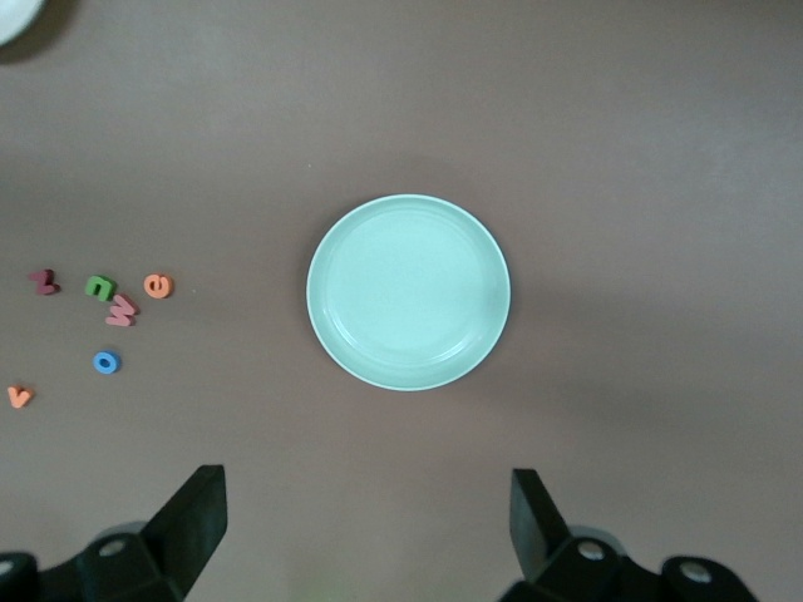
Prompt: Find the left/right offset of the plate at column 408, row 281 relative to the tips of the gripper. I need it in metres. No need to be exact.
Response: 0.02 m right

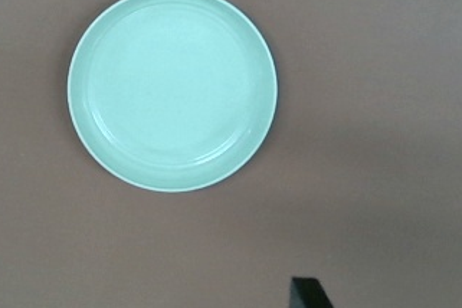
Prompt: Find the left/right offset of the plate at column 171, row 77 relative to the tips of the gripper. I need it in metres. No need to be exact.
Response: 0.02 m right

